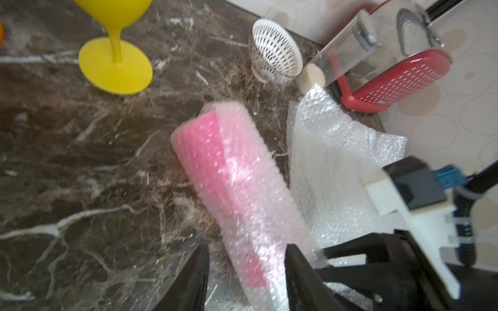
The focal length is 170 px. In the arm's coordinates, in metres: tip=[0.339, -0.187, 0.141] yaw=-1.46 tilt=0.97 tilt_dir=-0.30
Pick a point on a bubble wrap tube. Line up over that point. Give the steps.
Bubble wrap tube: pixel (220, 148)
Where the gripper would land: (189, 241)
Error right in the image ≈ 0.004 m
Error up in the image ≈ 0.082 m
Image right, in the arm's axes = (cos(yaw), sin(yaw)) = (cos(-1.46), sin(-1.46)) = (0.111, -0.994)
Image up, in the arm's axes = (-sin(yaw), cos(yaw)) = (0.994, 0.111)
Move = error right × image right + error up × image up = 0.004 × (0.111, -0.994) + 0.082 × (0.994, 0.111) = (0.082, 0.005) m
Target = tip + move = (0.339, -0.187) + (0.082, 0.005) = (0.421, -0.182) m
Length of the move = √(0.082² + 0.005²) = 0.082 m
Lined up before the move (within 0.02 m)? 0.082 ≥ 0.02, so no
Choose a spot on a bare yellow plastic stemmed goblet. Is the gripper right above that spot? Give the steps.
Bare yellow plastic stemmed goblet: pixel (115, 65)
Where the gripper would land: (189, 241)
Error right in the image ≈ -0.113 m
Error up in the image ≈ 0.190 m
Image right, in the arm's axes = (cos(yaw), sin(yaw)) = (cos(-1.46), sin(-1.46)) = (0.111, -0.994)
Image up, in the arm's axes = (-sin(yaw), cos(yaw)) = (0.994, 0.111)
Move = error right × image right + error up × image up = -0.113 × (0.111, -0.994) + 0.190 × (0.994, 0.111) = (0.176, 0.133) m
Target = tip + move = (0.339, -0.187) + (0.176, 0.133) = (0.515, -0.054) m
Length of the move = √(0.176² + 0.133²) = 0.221 m
Lined up (within 0.02 m)? 0.221 ≥ 0.02, so no
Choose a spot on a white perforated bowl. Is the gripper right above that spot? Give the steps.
White perforated bowl: pixel (274, 50)
Where the gripper would land: (189, 241)
Error right in the image ≈ 0.122 m
Error up in the image ≈ 0.327 m
Image right, in the arm's axes = (cos(yaw), sin(yaw)) = (cos(-1.46), sin(-1.46)) = (0.111, -0.994)
Image up, in the arm's axes = (-sin(yaw), cos(yaw)) = (0.994, 0.111)
Move = error right × image right + error up × image up = 0.122 × (0.111, -0.994) + 0.327 × (0.994, 0.111) = (0.339, -0.085) m
Target = tip + move = (0.339, -0.187) + (0.339, -0.085) = (0.678, -0.272) m
Length of the move = √(0.339² + (-0.085)²) = 0.349 m
Lined up (within 0.02 m)? 0.349 ≥ 0.02, so no
